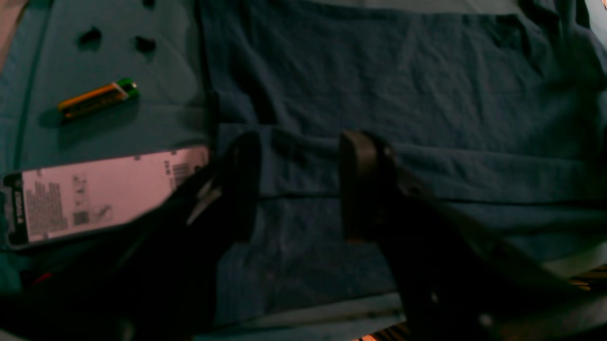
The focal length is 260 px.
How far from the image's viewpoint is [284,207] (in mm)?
207

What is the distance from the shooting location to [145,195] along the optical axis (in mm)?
171

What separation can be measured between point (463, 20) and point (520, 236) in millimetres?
250

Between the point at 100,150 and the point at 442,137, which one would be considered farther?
the point at 442,137

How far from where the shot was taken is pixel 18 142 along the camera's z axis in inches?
6.86

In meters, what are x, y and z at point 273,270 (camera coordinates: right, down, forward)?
(-0.026, 0.074, 0.195)

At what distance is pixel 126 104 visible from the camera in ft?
0.645

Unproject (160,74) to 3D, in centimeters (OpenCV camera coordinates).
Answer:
(-12.0, -8.1, 20.7)

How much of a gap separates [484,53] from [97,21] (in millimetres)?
388

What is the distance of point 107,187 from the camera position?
0.166m

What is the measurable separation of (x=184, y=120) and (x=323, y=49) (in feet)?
0.468

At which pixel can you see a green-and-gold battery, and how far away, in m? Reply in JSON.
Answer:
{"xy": [97, 98], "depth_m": 0.183}

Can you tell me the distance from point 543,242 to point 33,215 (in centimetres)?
43.2

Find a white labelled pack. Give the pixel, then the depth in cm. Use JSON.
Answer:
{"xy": [94, 194], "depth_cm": 16.4}

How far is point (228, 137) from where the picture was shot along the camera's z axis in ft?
0.675

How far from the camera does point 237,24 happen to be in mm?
230

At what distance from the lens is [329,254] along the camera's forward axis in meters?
0.208

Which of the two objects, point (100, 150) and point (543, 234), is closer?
point (100, 150)
